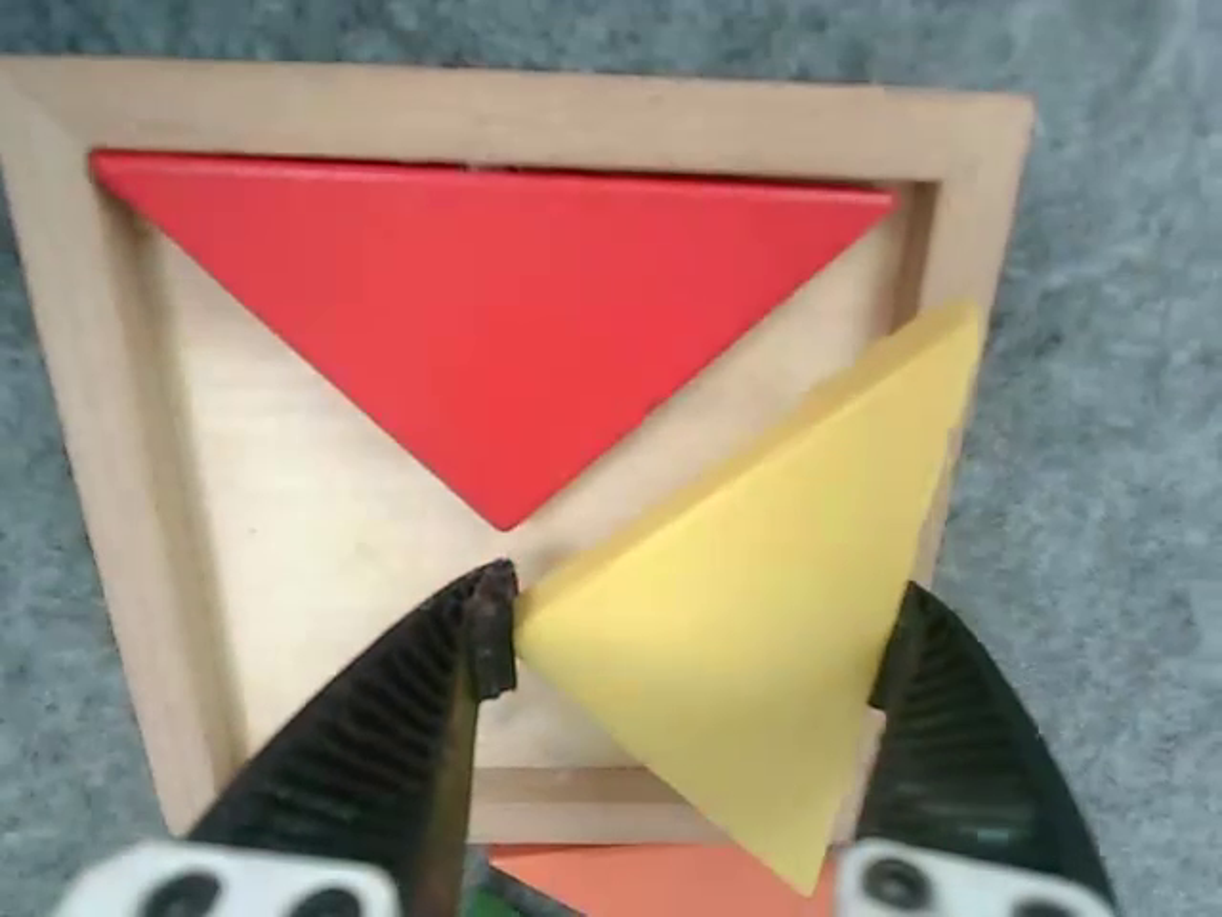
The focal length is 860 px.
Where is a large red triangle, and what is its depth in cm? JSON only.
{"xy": [497, 306], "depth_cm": 10.9}
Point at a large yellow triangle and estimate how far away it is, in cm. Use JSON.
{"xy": [745, 631], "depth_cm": 10.9}
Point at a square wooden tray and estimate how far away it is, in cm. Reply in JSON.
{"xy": [96, 478], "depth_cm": 11.8}
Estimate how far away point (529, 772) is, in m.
0.151
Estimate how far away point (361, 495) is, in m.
0.130
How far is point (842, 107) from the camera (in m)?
0.103
